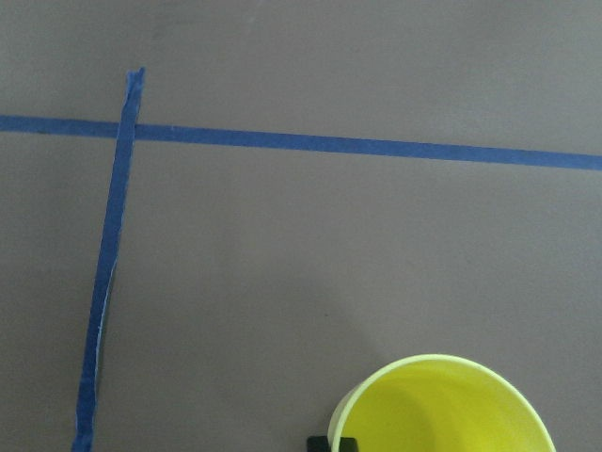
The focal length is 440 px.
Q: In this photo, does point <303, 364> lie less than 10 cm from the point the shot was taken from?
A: nope
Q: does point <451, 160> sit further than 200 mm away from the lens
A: yep
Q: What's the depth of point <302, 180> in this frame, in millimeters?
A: ~253 mm
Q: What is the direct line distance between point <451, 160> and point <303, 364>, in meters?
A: ~0.147 m
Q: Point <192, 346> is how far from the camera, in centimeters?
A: ~22.6 cm
